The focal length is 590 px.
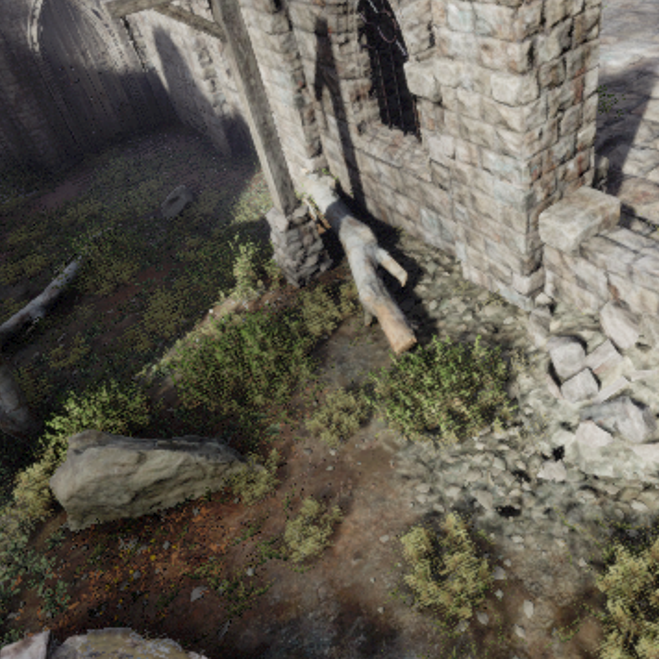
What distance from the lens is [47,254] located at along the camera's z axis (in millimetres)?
13601

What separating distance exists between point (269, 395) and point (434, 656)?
3.71m

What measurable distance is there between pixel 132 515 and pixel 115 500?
334 millimetres

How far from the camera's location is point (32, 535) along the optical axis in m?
7.49

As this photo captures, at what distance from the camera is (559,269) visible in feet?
23.6

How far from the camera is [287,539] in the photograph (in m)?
6.21

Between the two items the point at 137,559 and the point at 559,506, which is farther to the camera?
the point at 137,559

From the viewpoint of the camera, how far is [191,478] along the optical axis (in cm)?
694

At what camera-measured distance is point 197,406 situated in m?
8.32

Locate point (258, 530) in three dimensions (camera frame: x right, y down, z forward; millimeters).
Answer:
(-686, 2032, 6557)

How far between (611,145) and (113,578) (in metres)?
9.81

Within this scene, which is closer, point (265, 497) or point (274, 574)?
point (274, 574)

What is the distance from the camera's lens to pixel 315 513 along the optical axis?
6413mm

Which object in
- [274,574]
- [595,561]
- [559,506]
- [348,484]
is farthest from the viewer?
[348,484]

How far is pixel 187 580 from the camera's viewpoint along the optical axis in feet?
21.0

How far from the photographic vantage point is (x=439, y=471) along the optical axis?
6.37m

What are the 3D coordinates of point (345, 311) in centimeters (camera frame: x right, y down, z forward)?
(27, -29, 864)

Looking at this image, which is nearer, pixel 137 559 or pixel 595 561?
pixel 595 561

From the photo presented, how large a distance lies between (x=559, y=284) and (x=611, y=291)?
2.69 ft

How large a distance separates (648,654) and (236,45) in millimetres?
7641

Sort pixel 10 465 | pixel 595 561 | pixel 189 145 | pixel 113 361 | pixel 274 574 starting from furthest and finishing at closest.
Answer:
pixel 189 145, pixel 113 361, pixel 10 465, pixel 274 574, pixel 595 561

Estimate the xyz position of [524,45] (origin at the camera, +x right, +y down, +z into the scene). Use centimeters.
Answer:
(195, -284, 544)

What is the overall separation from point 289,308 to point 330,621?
15.1 feet
